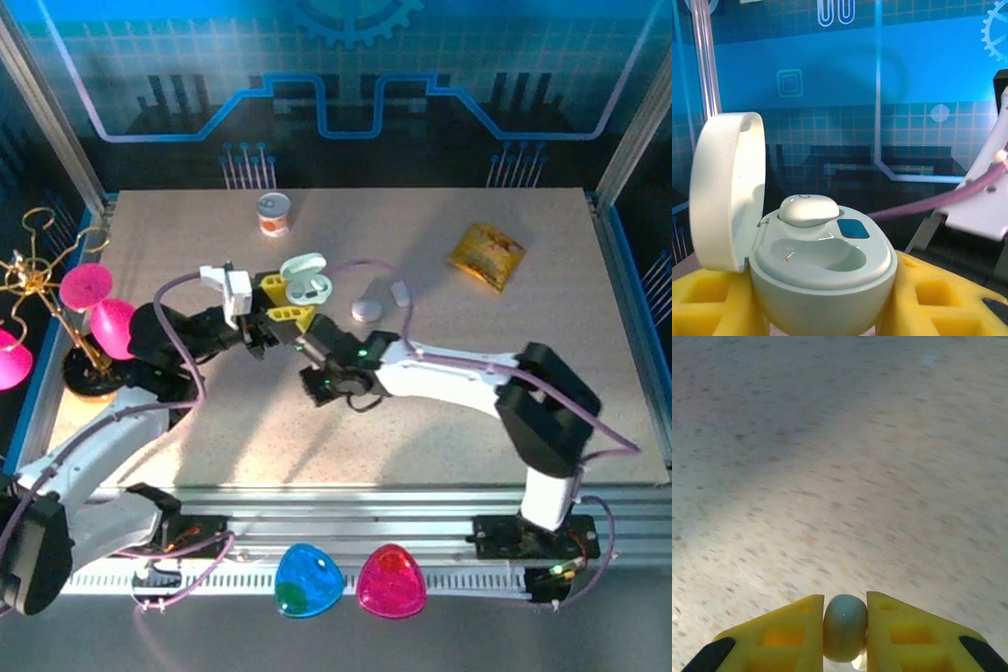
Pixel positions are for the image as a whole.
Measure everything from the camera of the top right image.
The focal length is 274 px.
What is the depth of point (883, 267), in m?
0.065
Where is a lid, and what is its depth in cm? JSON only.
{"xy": [728, 189], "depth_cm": 5.2}
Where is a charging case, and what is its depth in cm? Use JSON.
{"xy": [823, 280], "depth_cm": 5.7}
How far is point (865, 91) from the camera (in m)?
0.715
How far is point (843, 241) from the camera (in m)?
0.077
